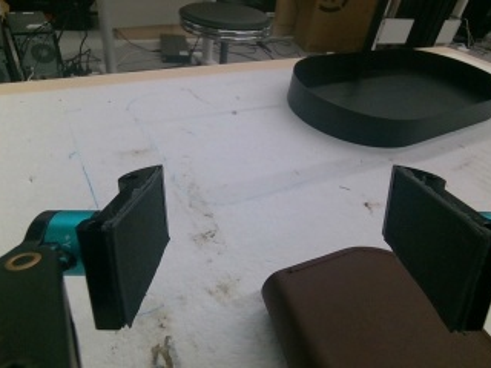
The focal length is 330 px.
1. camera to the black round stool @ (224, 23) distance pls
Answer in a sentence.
That's 1020mm.
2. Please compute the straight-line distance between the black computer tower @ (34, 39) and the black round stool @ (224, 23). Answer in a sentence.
I get 823mm.
